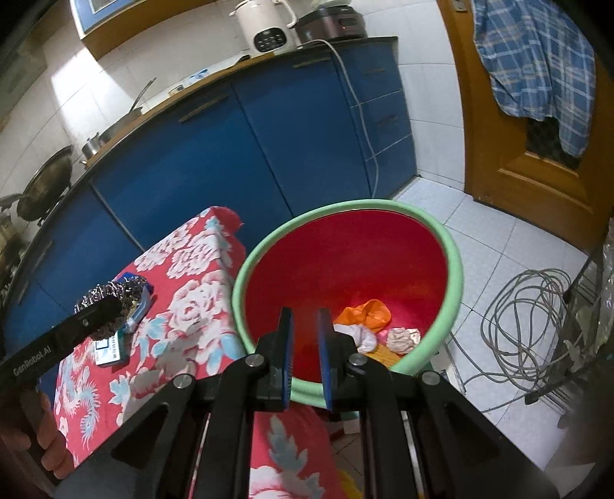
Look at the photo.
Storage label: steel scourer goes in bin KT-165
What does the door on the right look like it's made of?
Wood
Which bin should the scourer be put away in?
The scourer should go in bin KT-165.
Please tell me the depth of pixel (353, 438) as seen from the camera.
~19.2 inches
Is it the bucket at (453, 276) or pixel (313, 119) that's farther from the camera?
pixel (313, 119)
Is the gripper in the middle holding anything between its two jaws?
No, nothing
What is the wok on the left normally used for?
Cooking or frying food
